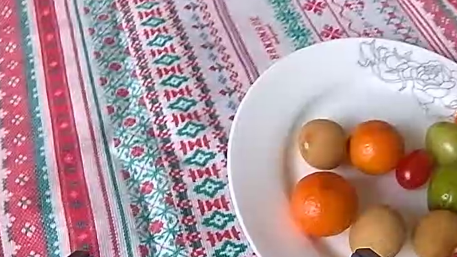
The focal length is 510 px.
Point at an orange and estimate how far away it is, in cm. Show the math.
Pixel: (322, 200)
Edges: (290, 204), (357, 204)
Apparent size = 357 − 290 = 67 px
Actual size ≈ 3.2 cm
Depth = focal length × actual size / apparent size = 510 × 3.2 / 67 = 24.4 cm
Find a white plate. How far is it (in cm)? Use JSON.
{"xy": [348, 81], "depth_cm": 30.8}
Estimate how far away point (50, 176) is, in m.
0.26
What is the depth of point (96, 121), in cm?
28.0
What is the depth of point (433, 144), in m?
0.27
